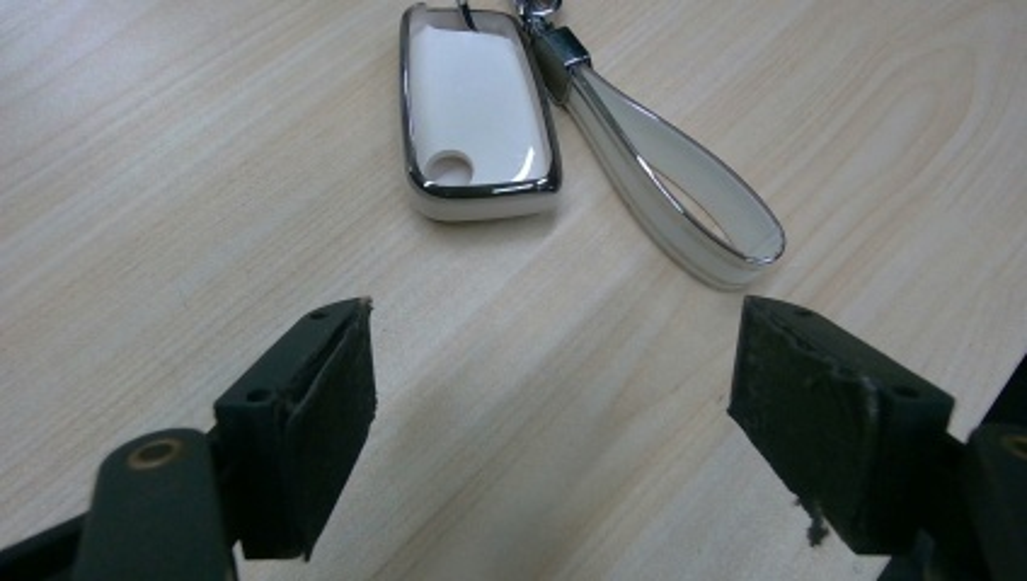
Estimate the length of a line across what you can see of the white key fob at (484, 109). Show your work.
Real size ~ 3.9 cm
Opposite edges: (402, 116), (547, 105)
Size in the image = sqrt((547 - 402)**2 + (116 - 105)**2) = 145 px
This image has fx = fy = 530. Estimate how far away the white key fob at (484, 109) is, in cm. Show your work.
Distance from the camera = focal length * real size / size in the image = 530 * 3.9 / 145 = 14.3 cm
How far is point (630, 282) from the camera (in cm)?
14.0
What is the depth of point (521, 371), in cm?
13.1
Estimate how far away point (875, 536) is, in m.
0.065
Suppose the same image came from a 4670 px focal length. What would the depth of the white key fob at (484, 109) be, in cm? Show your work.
Distance from the camera = focal length * real size / size in the image = 4670 * 3.9 / 145 = 125.6 cm
